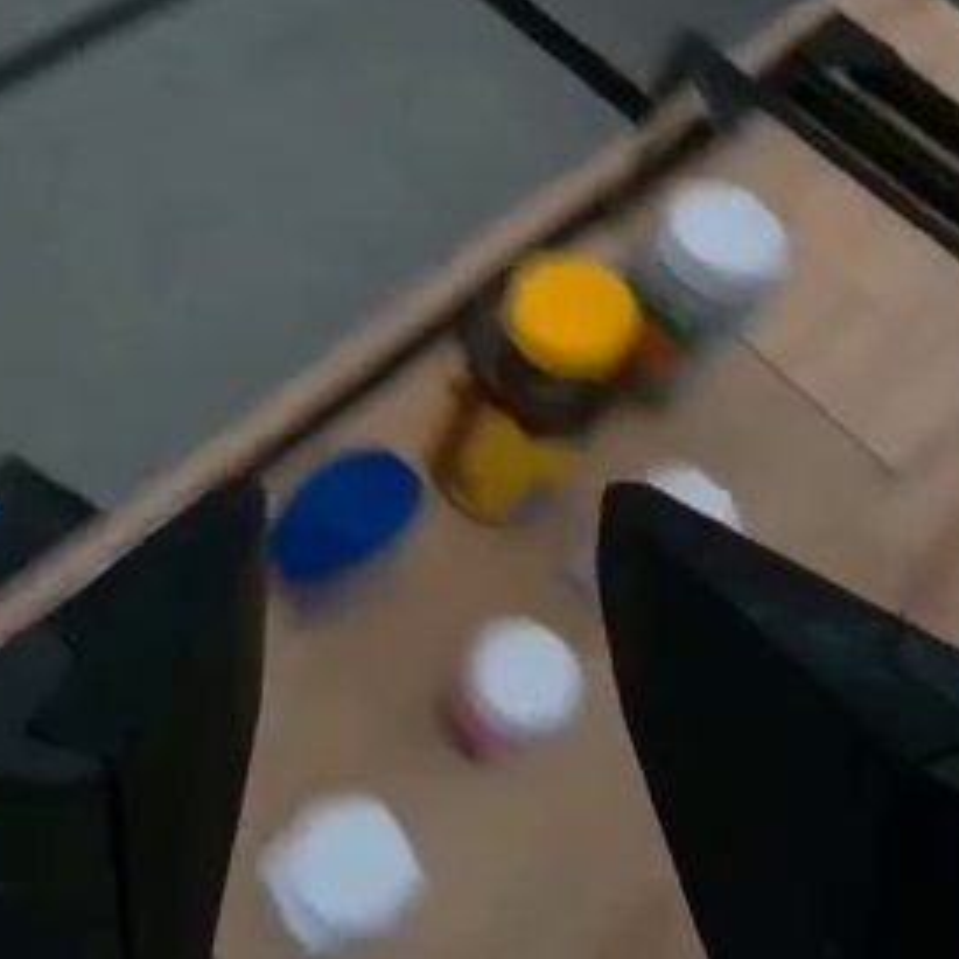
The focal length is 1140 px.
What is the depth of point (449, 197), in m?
1.770
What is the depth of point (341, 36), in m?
1.926
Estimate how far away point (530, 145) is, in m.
1.847
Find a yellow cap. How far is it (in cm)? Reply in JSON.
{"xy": [568, 306], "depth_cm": 43.5}
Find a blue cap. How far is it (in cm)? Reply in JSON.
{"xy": [351, 509], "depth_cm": 42.6}
